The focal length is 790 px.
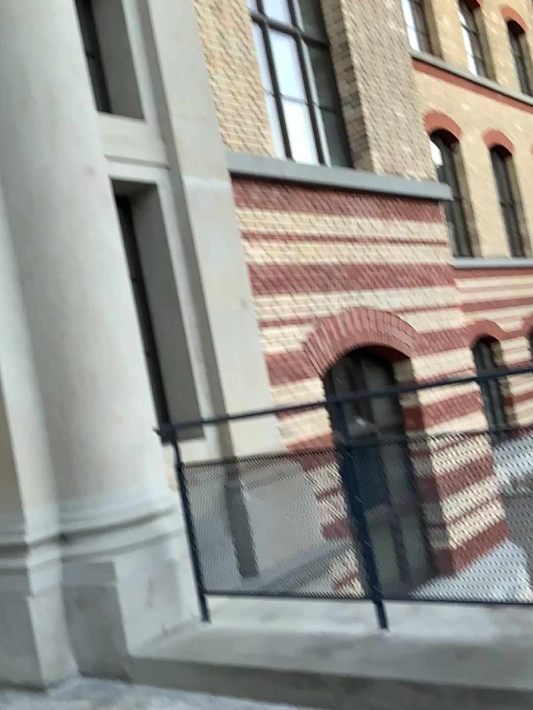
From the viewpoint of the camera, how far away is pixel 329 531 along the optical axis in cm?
355

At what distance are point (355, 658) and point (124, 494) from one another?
65.0 inches

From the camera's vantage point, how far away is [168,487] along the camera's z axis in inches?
168

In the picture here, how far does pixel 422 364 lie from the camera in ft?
10.6

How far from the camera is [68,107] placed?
170 inches

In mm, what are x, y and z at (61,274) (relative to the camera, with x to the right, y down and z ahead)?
(-1095, -426, 4206)

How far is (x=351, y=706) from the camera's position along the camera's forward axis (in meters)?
2.99

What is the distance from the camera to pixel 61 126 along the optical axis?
4.29 metres

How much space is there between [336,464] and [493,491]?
0.70m

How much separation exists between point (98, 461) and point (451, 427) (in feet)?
6.46

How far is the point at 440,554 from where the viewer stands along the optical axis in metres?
3.24

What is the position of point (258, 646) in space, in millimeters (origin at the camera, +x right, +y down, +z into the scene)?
(-35, 1251, 3407)

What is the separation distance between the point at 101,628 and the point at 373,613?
139cm

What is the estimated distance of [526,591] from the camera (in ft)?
9.83

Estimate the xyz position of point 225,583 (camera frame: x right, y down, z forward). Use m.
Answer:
(-0.21, 1.15, 3.98)

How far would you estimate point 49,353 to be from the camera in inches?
166
